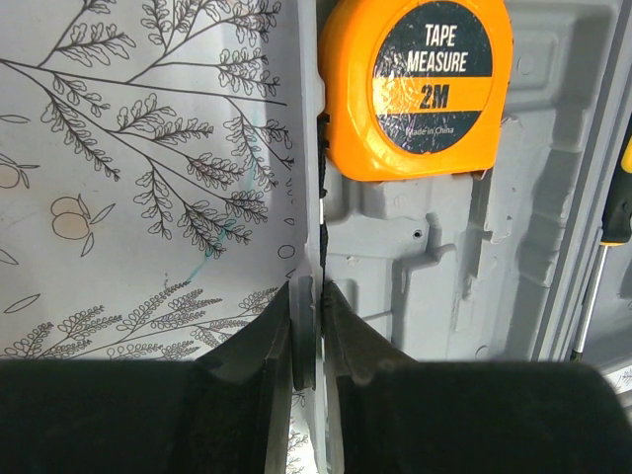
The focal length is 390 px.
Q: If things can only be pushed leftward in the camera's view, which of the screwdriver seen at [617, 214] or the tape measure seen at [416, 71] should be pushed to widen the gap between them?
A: the tape measure
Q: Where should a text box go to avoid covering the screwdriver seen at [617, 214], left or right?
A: left
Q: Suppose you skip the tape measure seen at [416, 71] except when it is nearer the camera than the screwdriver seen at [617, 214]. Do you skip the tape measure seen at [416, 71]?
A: no
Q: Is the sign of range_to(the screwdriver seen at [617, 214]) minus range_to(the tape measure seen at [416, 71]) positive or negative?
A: positive
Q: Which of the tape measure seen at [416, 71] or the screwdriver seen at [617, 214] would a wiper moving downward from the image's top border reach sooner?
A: the tape measure
